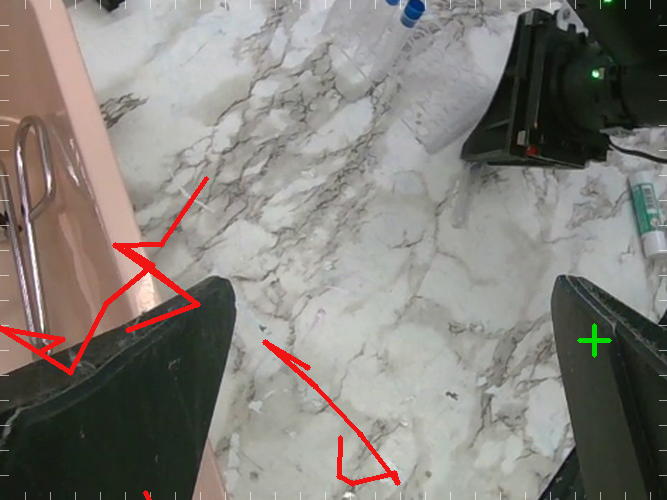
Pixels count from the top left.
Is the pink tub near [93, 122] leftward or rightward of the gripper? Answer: Left
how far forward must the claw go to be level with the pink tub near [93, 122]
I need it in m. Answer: 0.097 meters
